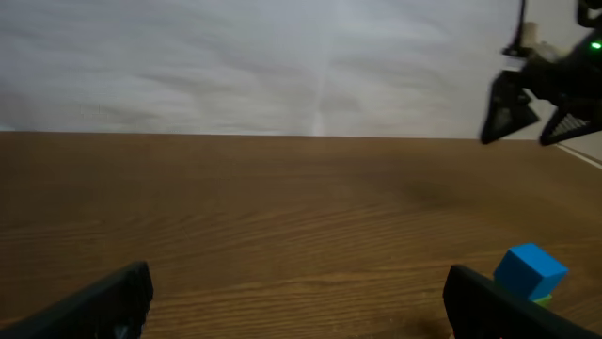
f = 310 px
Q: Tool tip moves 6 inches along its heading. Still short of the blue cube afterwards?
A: No
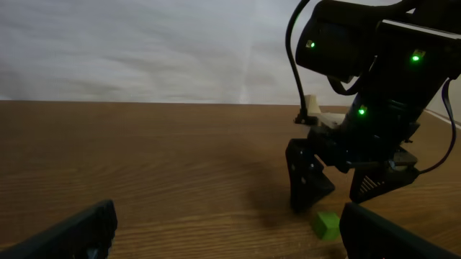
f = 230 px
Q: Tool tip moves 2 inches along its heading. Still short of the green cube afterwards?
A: Yes
